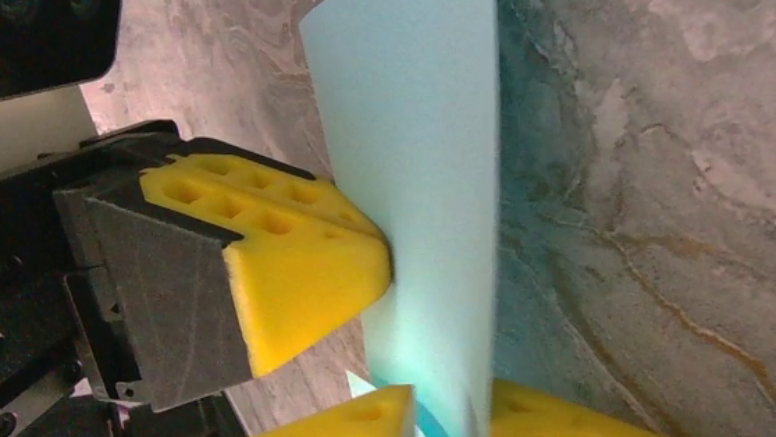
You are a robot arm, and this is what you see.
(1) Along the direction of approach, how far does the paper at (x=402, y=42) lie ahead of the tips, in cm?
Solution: 4.9 centimeters.
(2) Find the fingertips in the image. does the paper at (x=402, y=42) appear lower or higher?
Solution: Higher.
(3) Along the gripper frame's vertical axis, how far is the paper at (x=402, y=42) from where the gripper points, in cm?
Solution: 5.3 centimeters up.
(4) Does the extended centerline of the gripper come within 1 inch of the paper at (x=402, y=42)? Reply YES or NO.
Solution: NO.
